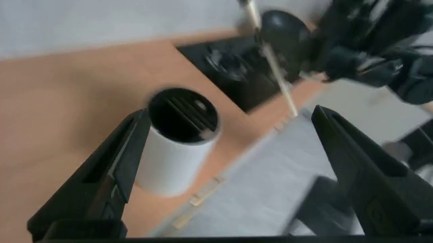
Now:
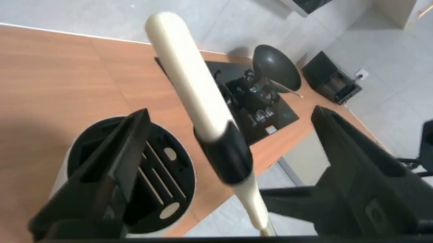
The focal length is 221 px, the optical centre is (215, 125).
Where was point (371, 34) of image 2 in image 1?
out of view
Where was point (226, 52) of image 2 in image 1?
[236, 26]
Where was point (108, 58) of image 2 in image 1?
[141, 56]
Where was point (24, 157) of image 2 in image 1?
[111, 132]
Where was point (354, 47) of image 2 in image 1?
out of view
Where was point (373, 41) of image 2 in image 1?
out of view
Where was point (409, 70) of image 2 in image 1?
out of view
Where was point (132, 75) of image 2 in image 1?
[161, 65]
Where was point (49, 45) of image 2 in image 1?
[100, 57]
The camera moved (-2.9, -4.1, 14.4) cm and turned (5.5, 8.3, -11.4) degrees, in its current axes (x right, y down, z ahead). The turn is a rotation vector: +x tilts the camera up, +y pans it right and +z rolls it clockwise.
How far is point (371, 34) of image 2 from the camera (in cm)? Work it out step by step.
Match in image 1: out of view, so can't triangulate
Depth ≈ 161.3 cm
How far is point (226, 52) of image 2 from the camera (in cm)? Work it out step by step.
Match in image 1: (236, 26)
Lens distortion: small
With the camera's turn undone = (236, 26) rotated by (-5.5, -8.3, 11.4) degrees = (220, 54)
Disparity in x = 220 - 226 = -6 px, too small to triangulate
Depth ≈ 109.0 cm
